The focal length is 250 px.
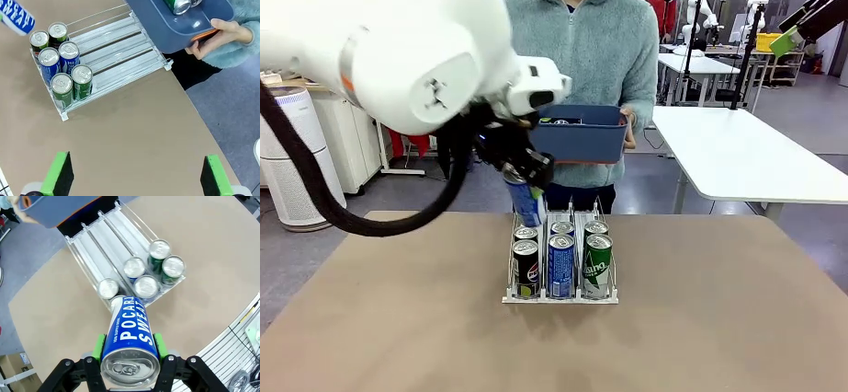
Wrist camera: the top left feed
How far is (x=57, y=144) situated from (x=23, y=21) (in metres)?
0.336

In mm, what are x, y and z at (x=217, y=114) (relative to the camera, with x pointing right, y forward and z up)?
(661, 1784, -129)

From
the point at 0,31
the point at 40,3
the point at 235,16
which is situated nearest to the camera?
the point at 235,16

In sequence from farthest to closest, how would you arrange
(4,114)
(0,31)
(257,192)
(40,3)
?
(257,192)
(40,3)
(0,31)
(4,114)

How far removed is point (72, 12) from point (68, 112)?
0.350m

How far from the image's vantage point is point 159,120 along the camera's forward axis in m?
0.712

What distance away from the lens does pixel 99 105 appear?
27.37 inches

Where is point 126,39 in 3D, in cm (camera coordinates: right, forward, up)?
(-1.4, 78.8, 19.3)

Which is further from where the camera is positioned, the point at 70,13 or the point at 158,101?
the point at 70,13

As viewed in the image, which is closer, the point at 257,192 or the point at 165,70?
the point at 165,70

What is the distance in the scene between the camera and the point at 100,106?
694 millimetres

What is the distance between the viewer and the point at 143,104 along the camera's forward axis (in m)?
0.720

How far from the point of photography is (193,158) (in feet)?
2.272

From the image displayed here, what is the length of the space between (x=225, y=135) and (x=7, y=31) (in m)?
1.604

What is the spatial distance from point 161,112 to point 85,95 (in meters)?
0.231

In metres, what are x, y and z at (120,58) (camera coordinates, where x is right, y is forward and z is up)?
(-0.030, 0.755, 0.121)

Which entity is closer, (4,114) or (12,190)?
(12,190)

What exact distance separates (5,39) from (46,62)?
0.272 meters

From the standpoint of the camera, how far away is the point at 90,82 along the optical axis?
1.932 feet

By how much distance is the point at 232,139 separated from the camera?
1743 millimetres

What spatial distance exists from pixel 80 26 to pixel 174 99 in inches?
15.17

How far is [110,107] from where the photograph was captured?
0.698 meters

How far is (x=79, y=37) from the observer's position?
29.64 inches
